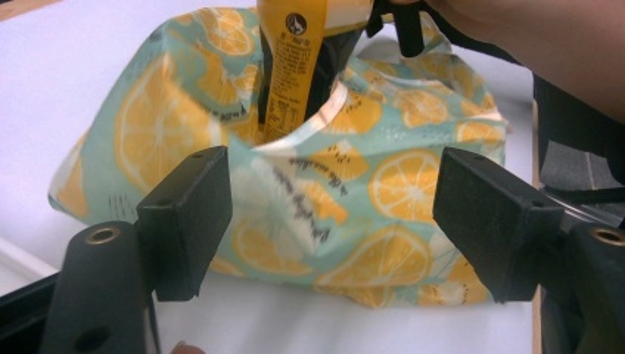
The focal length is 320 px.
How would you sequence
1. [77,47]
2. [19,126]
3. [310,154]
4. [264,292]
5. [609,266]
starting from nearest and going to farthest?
[609,266]
[310,154]
[264,292]
[19,126]
[77,47]

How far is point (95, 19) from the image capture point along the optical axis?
0.337 m

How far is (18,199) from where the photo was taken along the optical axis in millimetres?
195

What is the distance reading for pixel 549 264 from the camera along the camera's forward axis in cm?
7.2

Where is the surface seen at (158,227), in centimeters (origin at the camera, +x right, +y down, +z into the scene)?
(-3.5, 1.2, 7.2)

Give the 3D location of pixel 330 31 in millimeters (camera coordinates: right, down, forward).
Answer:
(10, -70, 153)

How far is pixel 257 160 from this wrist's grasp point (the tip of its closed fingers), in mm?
36

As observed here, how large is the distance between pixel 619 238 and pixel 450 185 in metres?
0.040

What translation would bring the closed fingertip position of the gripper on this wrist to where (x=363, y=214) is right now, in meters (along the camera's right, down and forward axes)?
(0.013, 0.011, 0.035)

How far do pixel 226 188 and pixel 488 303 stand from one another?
184 millimetres

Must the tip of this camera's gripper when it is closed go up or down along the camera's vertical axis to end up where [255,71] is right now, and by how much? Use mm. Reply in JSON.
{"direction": "up", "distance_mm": 74}

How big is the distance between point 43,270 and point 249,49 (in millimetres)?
171

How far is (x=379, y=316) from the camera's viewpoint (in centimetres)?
18.4

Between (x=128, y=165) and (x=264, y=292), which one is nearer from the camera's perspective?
(x=128, y=165)

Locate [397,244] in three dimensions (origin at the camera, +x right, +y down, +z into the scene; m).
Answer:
(0.041, 0.032, 0.151)

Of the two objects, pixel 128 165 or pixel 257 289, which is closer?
pixel 128 165

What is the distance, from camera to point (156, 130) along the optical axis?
0.448ft

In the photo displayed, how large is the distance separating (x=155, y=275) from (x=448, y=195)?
85 millimetres

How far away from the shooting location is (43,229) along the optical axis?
0.186 metres

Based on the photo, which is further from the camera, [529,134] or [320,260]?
[529,134]

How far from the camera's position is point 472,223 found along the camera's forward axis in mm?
88

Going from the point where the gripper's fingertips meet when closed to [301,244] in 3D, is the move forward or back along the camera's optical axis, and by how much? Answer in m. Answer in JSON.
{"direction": "forward", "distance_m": 0.031}

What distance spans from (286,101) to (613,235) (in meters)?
0.148

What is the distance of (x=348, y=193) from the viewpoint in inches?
5.73

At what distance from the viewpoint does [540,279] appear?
0.074 metres

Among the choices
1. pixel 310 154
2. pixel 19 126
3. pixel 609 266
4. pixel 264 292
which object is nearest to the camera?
pixel 609 266

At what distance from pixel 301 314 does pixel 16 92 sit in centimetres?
28.1
